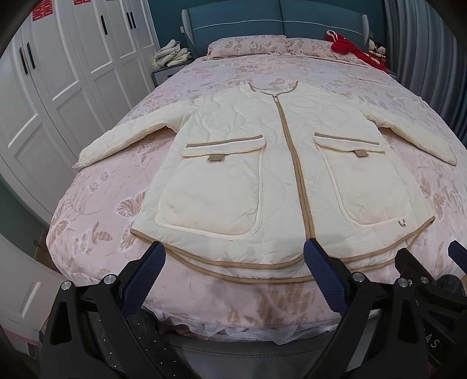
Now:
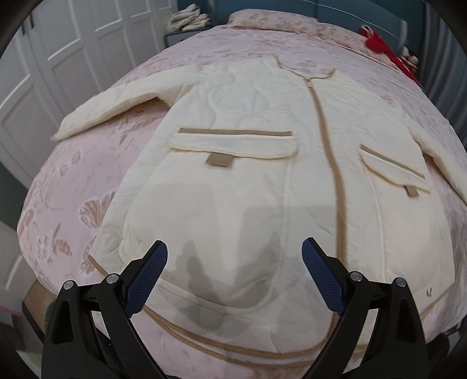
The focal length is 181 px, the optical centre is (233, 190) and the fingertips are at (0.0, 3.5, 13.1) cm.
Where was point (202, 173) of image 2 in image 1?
[206, 166]
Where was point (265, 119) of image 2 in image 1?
[243, 130]
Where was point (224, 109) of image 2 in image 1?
[215, 128]
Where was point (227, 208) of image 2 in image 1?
[224, 181]
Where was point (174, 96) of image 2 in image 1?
[178, 124]
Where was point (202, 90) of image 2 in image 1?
[197, 117]
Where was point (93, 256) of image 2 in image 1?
[135, 228]
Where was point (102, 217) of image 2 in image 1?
[138, 207]
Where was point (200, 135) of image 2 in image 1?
[201, 147]
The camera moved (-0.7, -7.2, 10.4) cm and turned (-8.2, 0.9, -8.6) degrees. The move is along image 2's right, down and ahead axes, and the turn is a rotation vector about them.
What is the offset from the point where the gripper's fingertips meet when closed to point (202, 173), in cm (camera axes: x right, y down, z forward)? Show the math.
Match in image 1: (206, 166)
Lens distortion: small
With the camera's turn undone = (206, 166) rotated by (8.2, -0.9, 8.6) degrees = (208, 135)
Shift in y = 135 − 173 = -38 px
Pixels from centre = 135 − 190 = -55 px
Depth = (focal length × move down − pixels from centre × move ahead) / shift = (181 × (-7.2) − (-55) × 10.4) / (-38) = (-1303.2 − (-572)) / (-38) = -731.2 / (-38) = 19.2 cm
Right of the camera = (x − centre x) × depth / focal length = (202 − 233) × 19.2 / 181 = -3.3 cm
Down from the camera = (y − centre y) × depth / focal length = (173 − 190) × 19.2 / 181 = -1.8 cm
Offset = (right, down, depth) − fingertips = (-3.3, -1.8, 19.2) − (0.0, 3.5, 13.1) = (-3.3, -5.3, 6.1) cm
Would the fingertips close on that exact spot? no
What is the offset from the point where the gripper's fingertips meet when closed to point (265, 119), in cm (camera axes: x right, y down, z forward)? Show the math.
Match in image 1: (243, 130)
Lens distortion: too large to triangulate
Estimated depth ≈ 24.6 cm
Right of the camera ≈ 4.6 cm
Down from the camera ≈ -10.3 cm
Offset = (right, down, depth) − fingertips = (4.6, -10.3, 24.6) − (0.0, 3.5, 13.1) = (4.6, -13.8, 11.5) cm
Would the fingertips close on that exact spot? no
